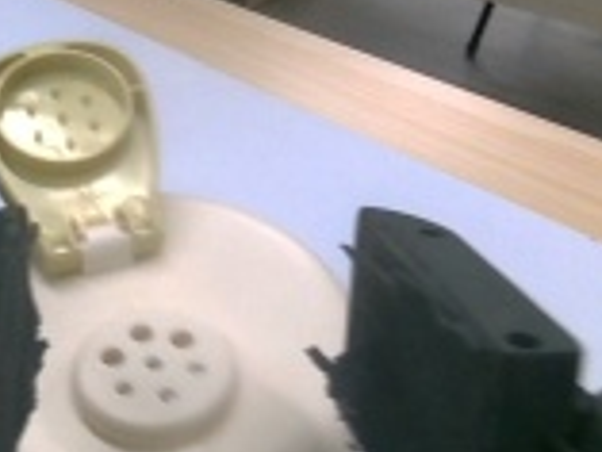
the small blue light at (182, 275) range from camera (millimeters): Small blue light not found.
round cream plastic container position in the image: (178, 442)
